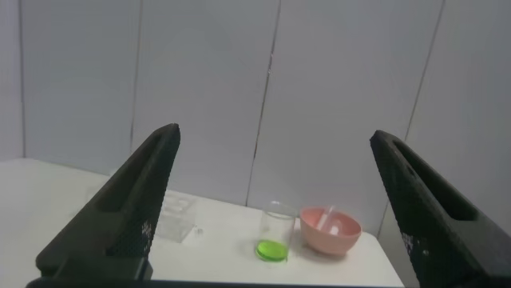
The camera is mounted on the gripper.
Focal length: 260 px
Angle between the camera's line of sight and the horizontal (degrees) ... 11
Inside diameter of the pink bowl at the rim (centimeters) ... 14.0
